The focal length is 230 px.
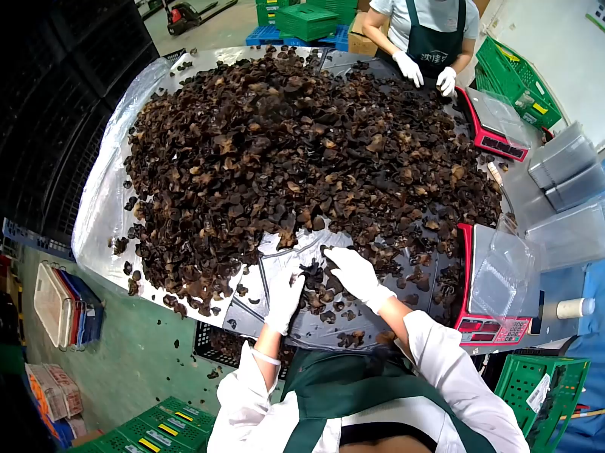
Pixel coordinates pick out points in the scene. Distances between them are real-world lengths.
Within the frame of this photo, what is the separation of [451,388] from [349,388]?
151mm

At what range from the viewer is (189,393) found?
1.189 meters

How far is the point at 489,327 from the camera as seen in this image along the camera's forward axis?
16.33 inches

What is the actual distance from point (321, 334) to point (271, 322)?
13.4 cm

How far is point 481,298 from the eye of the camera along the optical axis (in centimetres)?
39.5

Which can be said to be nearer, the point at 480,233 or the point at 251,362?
the point at 251,362

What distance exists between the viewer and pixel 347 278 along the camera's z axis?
473 millimetres

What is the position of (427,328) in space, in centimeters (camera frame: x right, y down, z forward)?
(21.2, 17.7, 33.3)

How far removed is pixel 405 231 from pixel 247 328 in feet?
1.500

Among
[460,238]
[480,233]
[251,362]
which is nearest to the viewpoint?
[251,362]

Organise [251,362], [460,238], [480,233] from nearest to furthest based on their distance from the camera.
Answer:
[251,362] < [480,233] < [460,238]

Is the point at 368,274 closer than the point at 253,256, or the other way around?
the point at 368,274

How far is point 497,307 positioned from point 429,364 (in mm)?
278

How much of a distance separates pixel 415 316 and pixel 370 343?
0.561 feet

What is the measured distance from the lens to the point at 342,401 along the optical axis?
8.62 inches

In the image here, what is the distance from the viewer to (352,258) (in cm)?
49.1

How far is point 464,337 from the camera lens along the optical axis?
42.9cm

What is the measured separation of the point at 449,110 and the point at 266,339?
39.59 inches

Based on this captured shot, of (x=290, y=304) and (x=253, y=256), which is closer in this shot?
(x=290, y=304)

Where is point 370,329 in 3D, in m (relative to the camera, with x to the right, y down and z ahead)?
(0.157, 0.244, 0.493)

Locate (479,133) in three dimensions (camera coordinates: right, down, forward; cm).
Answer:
(61.1, -33.9, 59.5)

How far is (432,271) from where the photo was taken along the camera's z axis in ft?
1.728

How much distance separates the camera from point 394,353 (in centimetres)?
46.2
